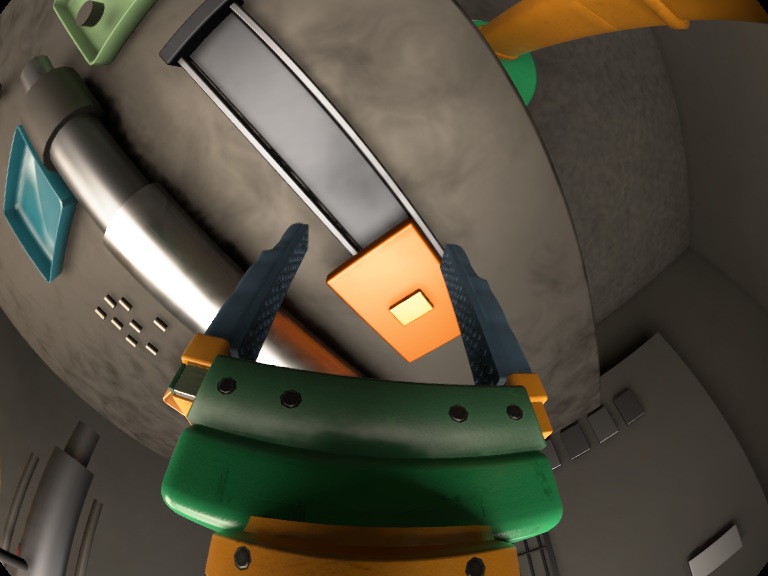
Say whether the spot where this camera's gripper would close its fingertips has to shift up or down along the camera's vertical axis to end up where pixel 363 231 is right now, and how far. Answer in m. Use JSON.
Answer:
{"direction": "up", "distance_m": 0.025}

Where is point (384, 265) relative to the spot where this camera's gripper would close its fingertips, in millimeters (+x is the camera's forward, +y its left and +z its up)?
(78, -5, -6)

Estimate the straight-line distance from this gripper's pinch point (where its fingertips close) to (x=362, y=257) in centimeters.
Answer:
7.5

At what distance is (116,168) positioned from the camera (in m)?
0.151

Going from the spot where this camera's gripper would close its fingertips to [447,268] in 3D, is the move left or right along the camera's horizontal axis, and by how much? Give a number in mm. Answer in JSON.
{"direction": "right", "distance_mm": 40}

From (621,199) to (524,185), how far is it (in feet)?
4.785

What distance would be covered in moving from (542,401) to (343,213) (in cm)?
21.0

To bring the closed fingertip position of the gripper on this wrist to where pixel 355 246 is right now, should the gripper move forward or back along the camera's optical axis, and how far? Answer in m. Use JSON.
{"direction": "forward", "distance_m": 0.086}

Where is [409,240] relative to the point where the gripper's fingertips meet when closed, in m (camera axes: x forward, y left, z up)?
(0.067, -0.026, 0.014)

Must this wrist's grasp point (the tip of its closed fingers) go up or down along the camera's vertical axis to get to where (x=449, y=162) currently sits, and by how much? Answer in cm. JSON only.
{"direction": "up", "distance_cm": 8.4}

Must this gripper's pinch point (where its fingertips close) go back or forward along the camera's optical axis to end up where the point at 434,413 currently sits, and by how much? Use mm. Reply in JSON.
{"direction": "back", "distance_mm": 109}

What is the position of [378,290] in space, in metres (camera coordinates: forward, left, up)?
(0.258, 0.005, -0.002)

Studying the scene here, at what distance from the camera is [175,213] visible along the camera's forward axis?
192mm

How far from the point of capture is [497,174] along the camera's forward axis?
0.232 m

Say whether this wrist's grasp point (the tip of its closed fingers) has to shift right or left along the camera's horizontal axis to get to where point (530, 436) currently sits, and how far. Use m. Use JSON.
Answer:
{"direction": "right", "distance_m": 0.039}

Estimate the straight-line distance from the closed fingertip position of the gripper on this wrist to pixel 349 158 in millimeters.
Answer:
96

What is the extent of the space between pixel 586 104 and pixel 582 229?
62.5 cm

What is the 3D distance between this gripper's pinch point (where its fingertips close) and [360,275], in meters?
0.085

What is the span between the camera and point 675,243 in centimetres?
124.0

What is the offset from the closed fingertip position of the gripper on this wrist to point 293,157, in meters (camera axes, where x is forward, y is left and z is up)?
(0.043, 0.070, 0.082)
